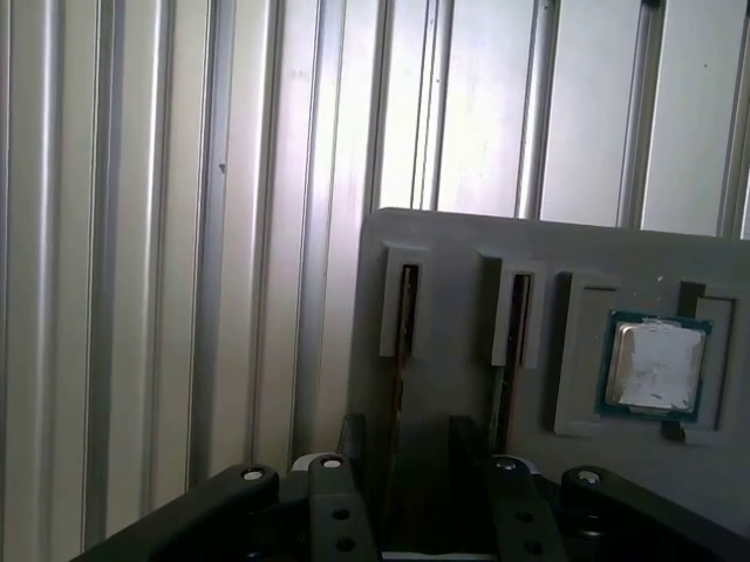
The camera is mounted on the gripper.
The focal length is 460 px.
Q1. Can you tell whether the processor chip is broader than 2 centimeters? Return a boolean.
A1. True

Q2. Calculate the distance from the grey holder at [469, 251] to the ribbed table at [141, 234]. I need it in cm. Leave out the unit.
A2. 12.2

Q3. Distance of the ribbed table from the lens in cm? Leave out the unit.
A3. 17.3

